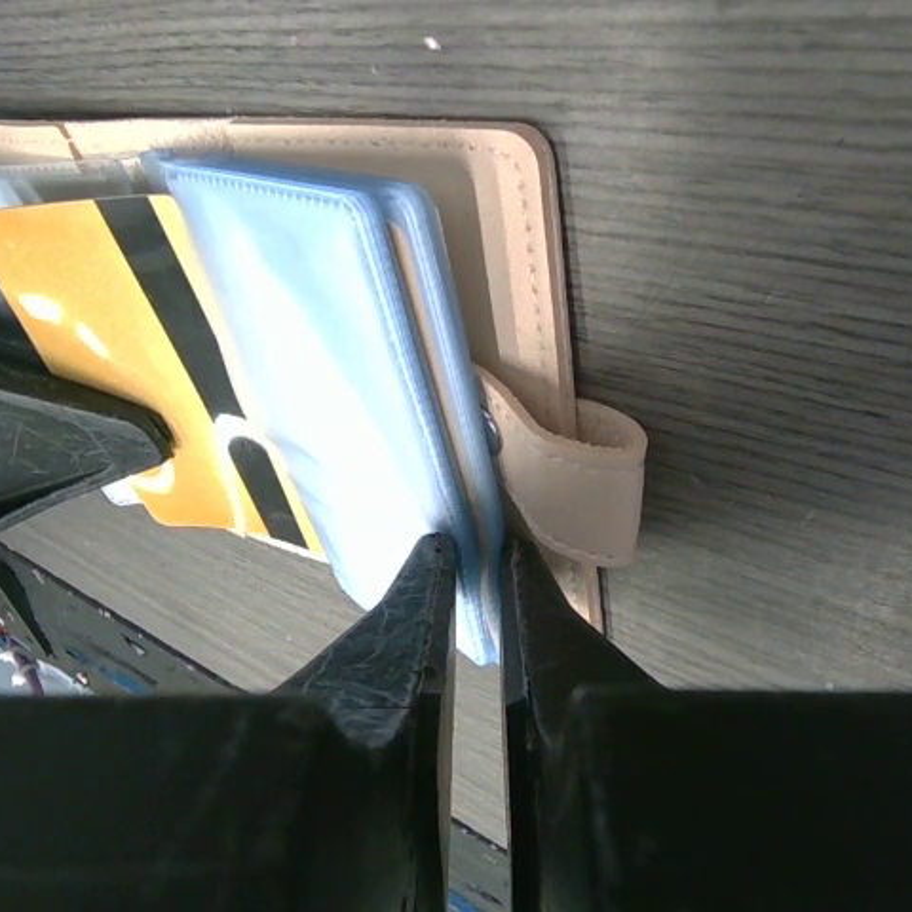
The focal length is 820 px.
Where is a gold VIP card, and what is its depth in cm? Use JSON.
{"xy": [94, 266], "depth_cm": 15.4}
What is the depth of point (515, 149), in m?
0.104
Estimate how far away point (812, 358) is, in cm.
10.0
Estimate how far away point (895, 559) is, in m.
0.110
